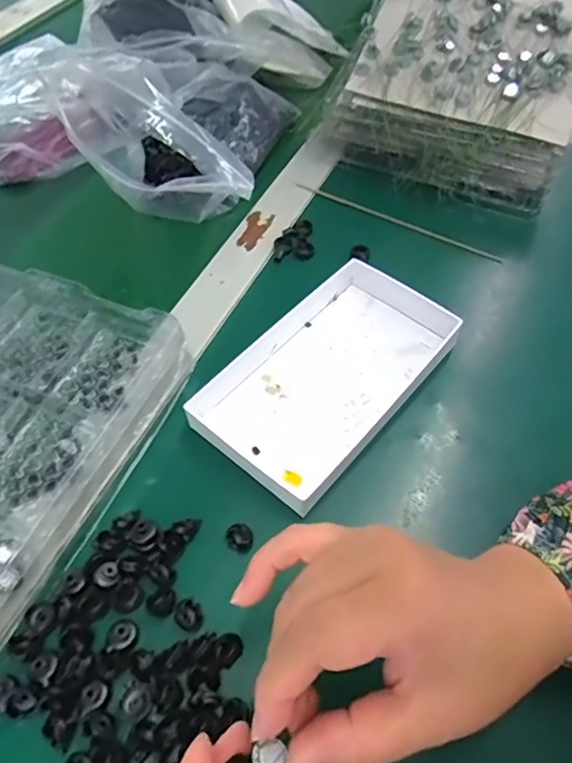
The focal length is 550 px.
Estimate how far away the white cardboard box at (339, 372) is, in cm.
38.1
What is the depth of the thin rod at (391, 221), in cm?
48.3
